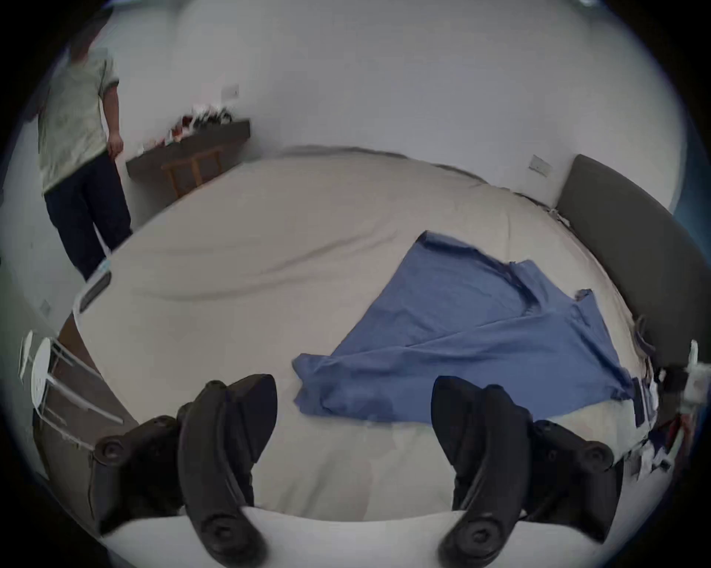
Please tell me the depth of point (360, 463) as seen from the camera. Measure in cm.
18.2 centimetres.
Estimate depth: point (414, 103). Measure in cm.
88.1 centimetres.
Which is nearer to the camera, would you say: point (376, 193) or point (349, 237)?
Point (349, 237).
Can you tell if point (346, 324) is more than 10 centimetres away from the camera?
Yes.
